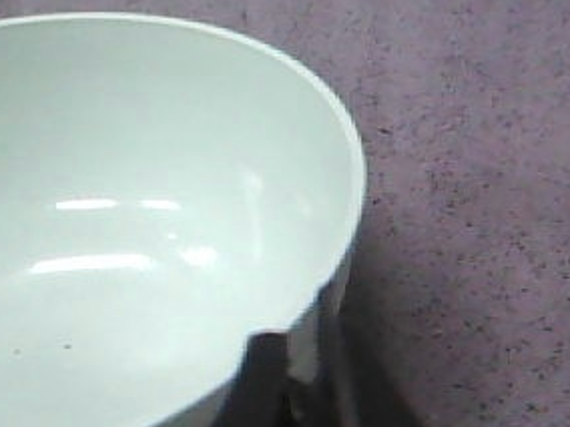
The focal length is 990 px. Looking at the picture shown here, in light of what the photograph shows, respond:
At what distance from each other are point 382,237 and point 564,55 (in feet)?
0.568

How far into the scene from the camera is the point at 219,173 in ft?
1.145

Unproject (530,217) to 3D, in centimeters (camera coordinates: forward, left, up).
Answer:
(39.8, -9.9, -0.1)

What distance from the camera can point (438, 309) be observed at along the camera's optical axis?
36.1 centimetres

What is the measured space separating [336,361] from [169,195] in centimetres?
26.3

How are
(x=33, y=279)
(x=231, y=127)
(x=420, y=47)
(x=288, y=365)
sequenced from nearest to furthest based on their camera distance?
1. (x=288, y=365)
2. (x=231, y=127)
3. (x=33, y=279)
4. (x=420, y=47)

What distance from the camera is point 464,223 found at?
0.398 m

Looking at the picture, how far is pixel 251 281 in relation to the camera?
1.100 ft

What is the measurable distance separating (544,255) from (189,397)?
0.212m

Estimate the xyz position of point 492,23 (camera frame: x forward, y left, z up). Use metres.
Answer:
(0.531, -0.113, 0.104)

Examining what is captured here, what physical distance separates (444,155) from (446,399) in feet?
0.457

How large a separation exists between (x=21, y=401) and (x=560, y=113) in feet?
0.889

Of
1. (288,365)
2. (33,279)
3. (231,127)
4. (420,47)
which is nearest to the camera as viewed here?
(288,365)

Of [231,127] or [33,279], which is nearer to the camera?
[231,127]

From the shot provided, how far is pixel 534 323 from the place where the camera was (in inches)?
13.87

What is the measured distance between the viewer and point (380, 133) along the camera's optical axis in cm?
45.3

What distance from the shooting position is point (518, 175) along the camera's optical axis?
1.379 ft

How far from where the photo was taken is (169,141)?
0.356m

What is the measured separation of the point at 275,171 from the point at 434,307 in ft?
0.267

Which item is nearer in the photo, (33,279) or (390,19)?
(33,279)

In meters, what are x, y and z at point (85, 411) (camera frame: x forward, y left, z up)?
(0.322, 0.063, -0.063)

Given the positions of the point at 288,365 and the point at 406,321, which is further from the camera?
the point at 406,321

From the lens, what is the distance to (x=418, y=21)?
0.539m
